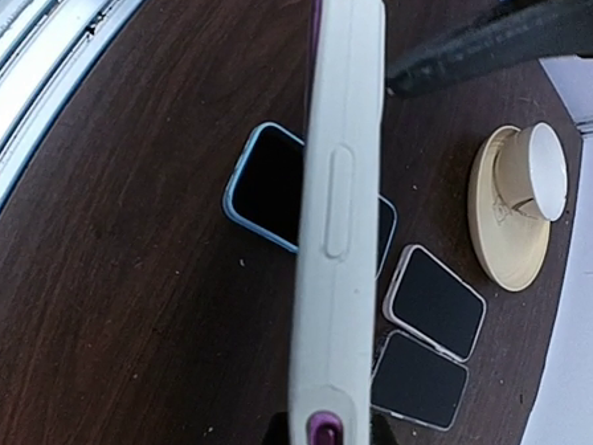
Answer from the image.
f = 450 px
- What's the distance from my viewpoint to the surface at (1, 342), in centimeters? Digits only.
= 21.5
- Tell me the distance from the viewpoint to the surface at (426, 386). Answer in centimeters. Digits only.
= 41.1
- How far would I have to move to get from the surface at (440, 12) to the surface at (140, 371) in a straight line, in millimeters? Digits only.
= 469
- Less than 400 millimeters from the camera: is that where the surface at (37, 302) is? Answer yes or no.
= Yes.
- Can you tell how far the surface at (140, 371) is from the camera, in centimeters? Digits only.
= 26.5
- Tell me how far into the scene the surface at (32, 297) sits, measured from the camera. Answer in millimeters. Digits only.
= 228
